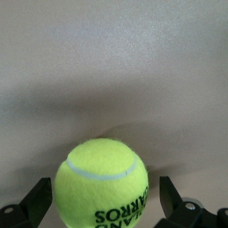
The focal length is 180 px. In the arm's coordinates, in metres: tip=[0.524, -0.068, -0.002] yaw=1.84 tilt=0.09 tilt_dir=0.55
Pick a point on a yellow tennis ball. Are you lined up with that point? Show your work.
Yellow tennis ball: pixel (101, 181)
Where the gripper would land: (105, 180)
Gap right in the picture ≈ 0.000 m
Gap up in the picture ≈ 0.030 m
Picture right, in the arm's axes = (cos(yaw), sin(yaw)) = (cos(1.84), sin(1.84)) = (-0.266, 0.964)
Picture up, in the arm's axes = (-sin(yaw), cos(yaw)) = (-0.964, -0.266)
Move = gap right × picture right + gap up × picture up = 0.000 × (-0.266, 0.964) + 0.030 × (-0.964, -0.266) = (-0.029, -0.008) m
New position = tip + move = (0.524, -0.068) + (-0.029, -0.008) = (0.495, -0.076) m
Length of the move = √((-0.029)² + (-0.008)²) = 0.030 m
Lined up (within 0.02 m)? 0.030 ≥ 0.02, so no
